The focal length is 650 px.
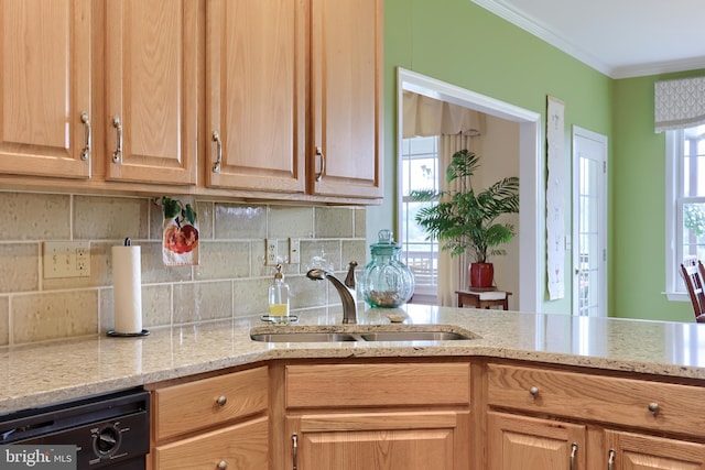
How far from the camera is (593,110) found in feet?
18.7

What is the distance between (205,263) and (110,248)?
1.23 feet

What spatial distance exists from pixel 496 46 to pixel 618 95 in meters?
2.38

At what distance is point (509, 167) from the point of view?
5.63 m

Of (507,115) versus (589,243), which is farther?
(589,243)

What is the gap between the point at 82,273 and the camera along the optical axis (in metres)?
1.97

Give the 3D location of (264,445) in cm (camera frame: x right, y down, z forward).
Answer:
(-24, 59, 181)

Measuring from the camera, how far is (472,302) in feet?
16.0

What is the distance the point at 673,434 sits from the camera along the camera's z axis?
1632 millimetres

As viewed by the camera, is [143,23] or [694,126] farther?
[694,126]

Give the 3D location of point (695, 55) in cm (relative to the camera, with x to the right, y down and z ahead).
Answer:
(289, -151, 547)

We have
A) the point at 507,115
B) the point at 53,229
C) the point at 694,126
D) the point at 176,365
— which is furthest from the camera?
the point at 694,126

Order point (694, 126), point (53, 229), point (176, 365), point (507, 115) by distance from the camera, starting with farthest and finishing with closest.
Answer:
point (694, 126) → point (507, 115) → point (53, 229) → point (176, 365)

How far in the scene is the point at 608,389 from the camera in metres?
1.70

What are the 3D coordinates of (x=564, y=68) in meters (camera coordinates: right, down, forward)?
(1.69, -1.33, 5.18)

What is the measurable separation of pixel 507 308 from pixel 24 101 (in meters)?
4.06

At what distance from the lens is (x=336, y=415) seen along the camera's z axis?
1881mm

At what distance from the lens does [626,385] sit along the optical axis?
1.68 metres

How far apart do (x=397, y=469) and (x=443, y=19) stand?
2679 millimetres

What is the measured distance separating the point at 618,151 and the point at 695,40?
1291 millimetres

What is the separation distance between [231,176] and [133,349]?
1.99 feet

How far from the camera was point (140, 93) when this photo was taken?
180 cm

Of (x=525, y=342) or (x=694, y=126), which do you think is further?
(x=694, y=126)
